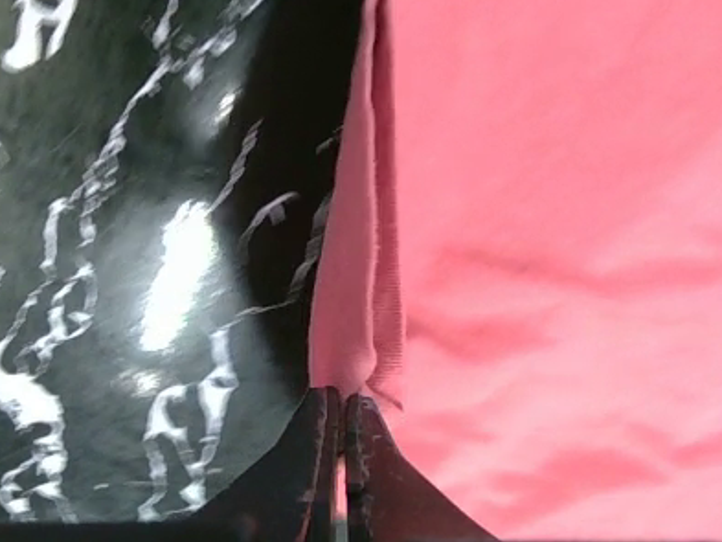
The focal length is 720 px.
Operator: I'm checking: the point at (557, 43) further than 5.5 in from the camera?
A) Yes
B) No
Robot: A
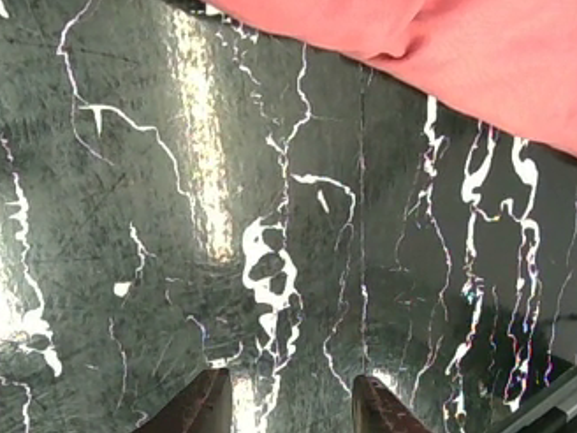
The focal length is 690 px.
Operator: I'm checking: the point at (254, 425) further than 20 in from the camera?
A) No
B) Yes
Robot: A
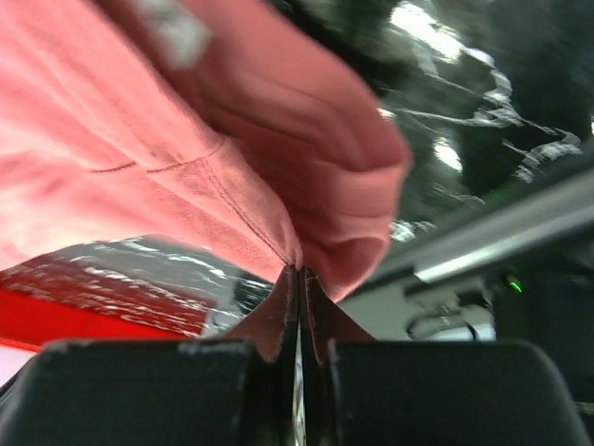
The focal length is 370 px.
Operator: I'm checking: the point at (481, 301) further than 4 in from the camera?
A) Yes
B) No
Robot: A
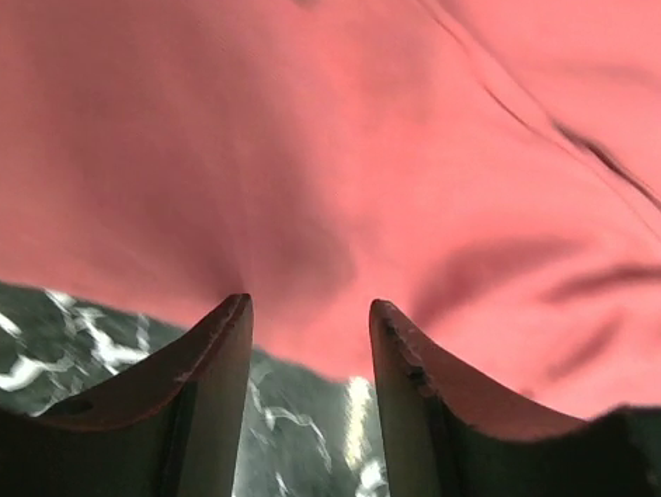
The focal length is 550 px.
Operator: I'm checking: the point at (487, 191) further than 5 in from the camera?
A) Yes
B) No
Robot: A
